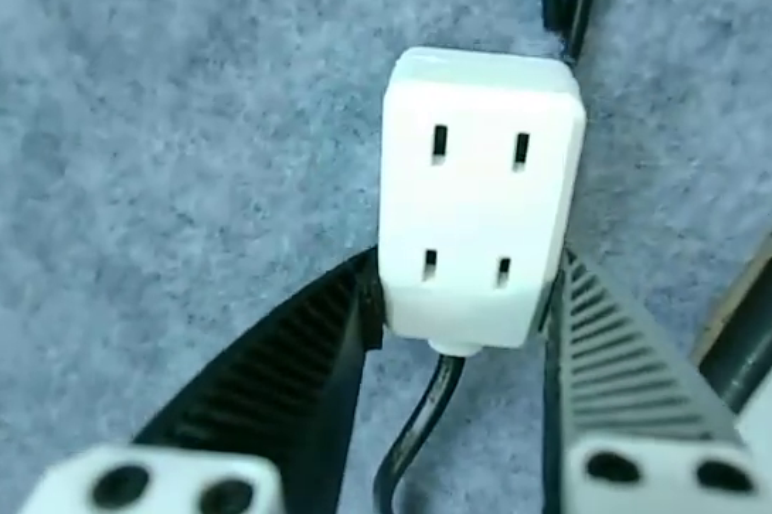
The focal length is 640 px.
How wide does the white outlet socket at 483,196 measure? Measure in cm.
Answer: 3.1 centimeters
